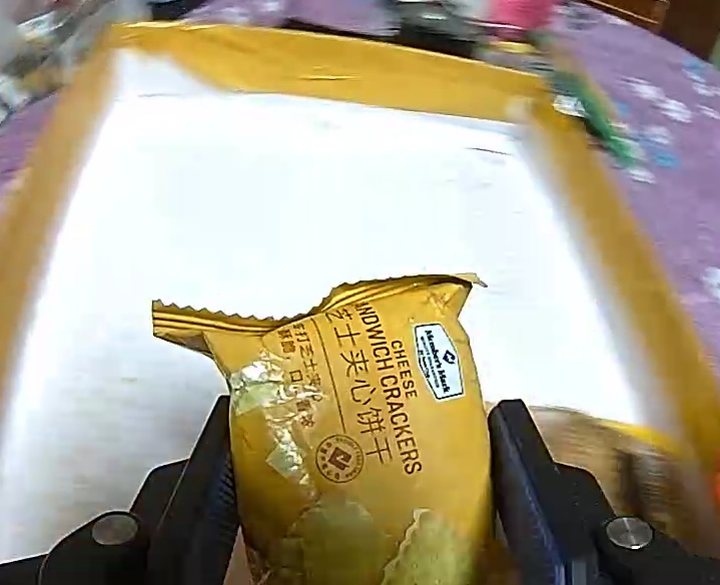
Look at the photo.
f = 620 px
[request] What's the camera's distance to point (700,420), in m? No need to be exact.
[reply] 0.19
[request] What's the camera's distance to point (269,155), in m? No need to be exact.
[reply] 0.28
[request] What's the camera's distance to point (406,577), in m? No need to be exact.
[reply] 0.10
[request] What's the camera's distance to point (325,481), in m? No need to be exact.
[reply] 0.10
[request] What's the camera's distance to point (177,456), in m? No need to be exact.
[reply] 0.17
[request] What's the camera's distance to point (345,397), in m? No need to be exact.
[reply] 0.10
